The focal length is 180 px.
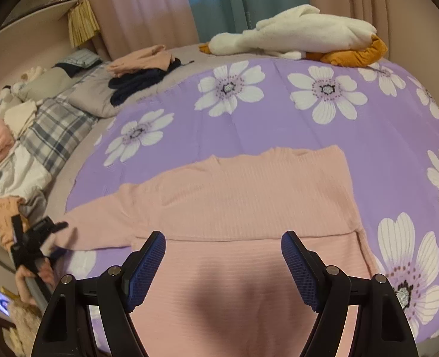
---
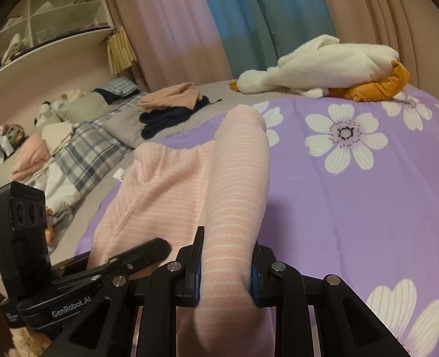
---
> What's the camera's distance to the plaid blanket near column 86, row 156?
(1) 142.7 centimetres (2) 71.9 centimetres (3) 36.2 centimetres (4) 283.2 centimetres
2
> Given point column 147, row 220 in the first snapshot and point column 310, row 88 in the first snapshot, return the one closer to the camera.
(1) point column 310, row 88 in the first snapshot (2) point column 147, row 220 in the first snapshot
2
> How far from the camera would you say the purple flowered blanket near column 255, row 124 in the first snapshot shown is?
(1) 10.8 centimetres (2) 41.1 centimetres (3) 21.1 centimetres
2
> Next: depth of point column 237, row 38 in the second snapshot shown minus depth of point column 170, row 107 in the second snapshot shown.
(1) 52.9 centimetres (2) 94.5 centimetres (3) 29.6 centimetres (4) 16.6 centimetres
3
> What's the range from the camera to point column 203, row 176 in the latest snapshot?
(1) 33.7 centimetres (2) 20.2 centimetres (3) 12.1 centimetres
2
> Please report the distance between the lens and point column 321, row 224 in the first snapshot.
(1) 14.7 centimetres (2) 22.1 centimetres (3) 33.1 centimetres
2
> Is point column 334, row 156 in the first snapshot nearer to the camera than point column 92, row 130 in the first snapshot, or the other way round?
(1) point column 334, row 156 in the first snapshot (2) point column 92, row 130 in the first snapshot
1
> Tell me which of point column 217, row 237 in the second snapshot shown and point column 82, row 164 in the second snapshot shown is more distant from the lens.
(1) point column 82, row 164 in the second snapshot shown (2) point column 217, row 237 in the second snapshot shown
1
